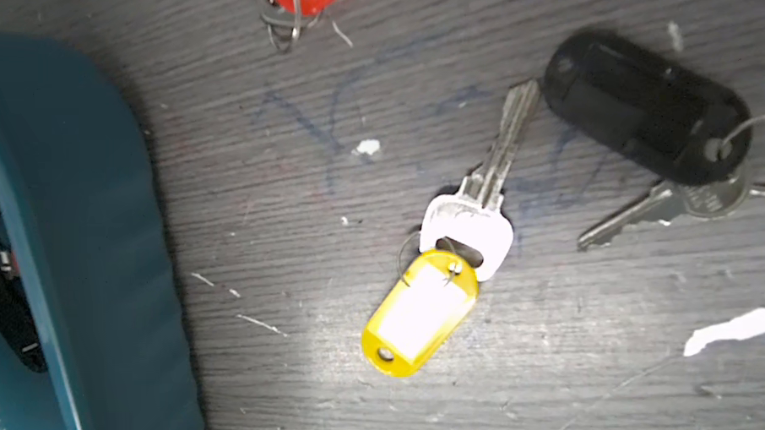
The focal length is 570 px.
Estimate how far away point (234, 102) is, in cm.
18.0
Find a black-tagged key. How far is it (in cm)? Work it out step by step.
Location: (648, 106)
Opposite edges: (551, 60), (744, 157)
Apparent size = √((744 - 551)² + (157 - 60)²) = 216 px
Physical size ≈ 5.0 cm
Depth = focal length · physical size / apparent size = 570 · 5.0 / 216 = 13.2 cm
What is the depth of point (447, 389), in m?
0.189
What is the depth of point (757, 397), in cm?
15.3
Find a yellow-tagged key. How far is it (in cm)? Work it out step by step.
Location: (428, 303)
Opposite edges: (391, 290), (448, 335)
Apparent size = √((448 - 391)² + (335 - 290)²) = 73 px
Physical size ≈ 2.2 cm
Depth = focal length · physical size / apparent size = 570 · 2.2 / 73 = 17.2 cm
